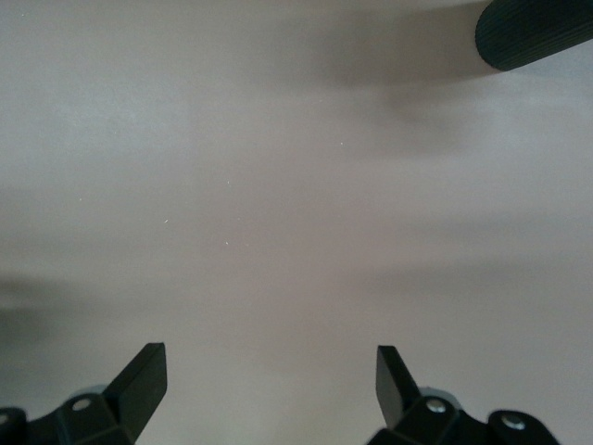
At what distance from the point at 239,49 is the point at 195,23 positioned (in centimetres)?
6.9

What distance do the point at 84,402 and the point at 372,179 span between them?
0.468m

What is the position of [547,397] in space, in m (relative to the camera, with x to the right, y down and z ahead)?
(0.413, 0.288, 0.591)

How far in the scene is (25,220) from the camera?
1.757 ft

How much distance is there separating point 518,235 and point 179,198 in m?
0.514

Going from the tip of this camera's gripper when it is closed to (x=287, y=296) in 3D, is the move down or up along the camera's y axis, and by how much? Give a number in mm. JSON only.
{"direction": "down", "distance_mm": 53}

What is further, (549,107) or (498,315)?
(498,315)

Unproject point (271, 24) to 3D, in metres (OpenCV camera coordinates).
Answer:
(-0.037, -0.273, 0.487)

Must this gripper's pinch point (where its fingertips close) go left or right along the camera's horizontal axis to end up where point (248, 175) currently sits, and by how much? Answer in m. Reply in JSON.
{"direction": "left", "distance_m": 0.062}

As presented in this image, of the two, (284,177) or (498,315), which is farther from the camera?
(498,315)

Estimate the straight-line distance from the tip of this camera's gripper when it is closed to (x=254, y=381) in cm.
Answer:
47.0

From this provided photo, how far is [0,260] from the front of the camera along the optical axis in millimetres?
547

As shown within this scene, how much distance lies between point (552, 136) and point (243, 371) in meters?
0.591

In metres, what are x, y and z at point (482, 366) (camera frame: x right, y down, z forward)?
(0.300, 0.233, 0.580)

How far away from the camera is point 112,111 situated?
0.507 metres

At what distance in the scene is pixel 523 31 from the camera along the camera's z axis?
388mm

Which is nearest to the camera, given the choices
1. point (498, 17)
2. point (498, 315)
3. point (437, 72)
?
point (498, 17)

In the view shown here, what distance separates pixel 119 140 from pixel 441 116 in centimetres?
46.5

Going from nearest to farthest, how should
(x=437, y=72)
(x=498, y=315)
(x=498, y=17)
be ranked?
(x=498, y=17)
(x=437, y=72)
(x=498, y=315)

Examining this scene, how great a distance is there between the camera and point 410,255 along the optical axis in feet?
1.793

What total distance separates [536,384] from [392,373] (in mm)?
624

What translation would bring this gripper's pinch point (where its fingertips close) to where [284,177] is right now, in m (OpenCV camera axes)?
(-0.009, -0.128, 0.361)

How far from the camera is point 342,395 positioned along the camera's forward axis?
0.591m

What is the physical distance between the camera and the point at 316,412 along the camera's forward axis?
1.957ft

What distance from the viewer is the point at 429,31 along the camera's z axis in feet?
1.607

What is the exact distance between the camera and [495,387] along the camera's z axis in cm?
58.7

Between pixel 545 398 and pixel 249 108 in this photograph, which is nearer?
pixel 249 108
